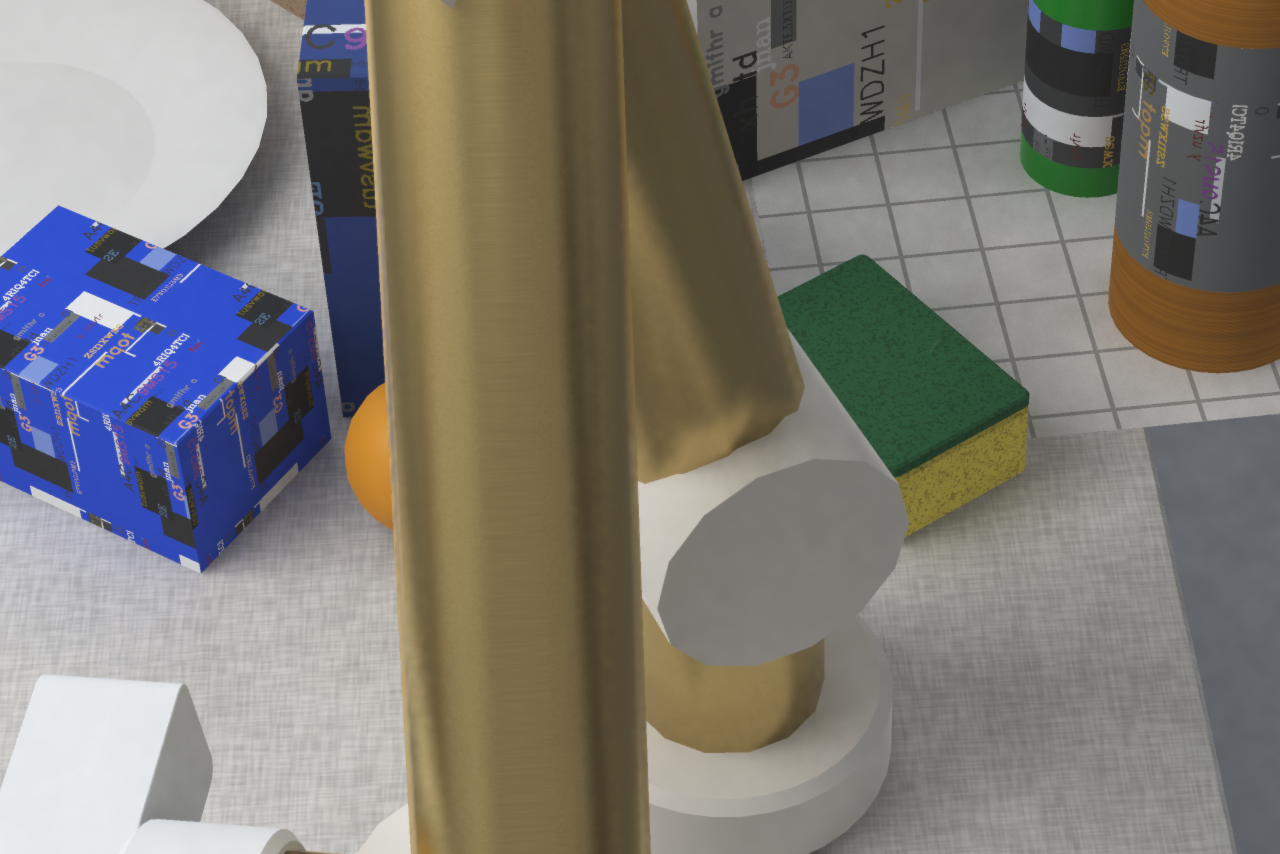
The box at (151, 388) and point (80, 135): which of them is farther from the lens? point (80, 135)
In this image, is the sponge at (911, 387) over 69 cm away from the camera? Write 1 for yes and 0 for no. 1
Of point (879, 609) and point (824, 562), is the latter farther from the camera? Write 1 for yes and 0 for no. 0
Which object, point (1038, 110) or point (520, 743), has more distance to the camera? point (1038, 110)
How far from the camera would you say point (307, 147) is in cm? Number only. 111.0
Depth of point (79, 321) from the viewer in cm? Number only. 114.6
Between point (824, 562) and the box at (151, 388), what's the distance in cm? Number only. 27.6
